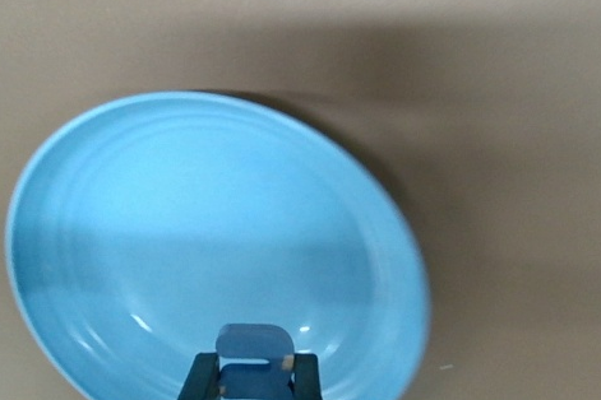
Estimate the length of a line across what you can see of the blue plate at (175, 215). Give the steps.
Physical size: about 18.9 cm
Opposite edges: (8, 256), (419, 256)
Apparent size = 419 - 8 = 411 px
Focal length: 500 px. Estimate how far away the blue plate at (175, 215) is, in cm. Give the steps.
Distance = focal length * physical size / apparent size = 500 * 18.9 / 411 = 23.0 cm
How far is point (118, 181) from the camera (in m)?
0.23
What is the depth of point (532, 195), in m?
0.21
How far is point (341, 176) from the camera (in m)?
0.20
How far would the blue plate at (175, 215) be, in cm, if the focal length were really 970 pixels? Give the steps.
Distance = focal length * physical size / apparent size = 970 * 18.9 / 411 = 44.6 cm
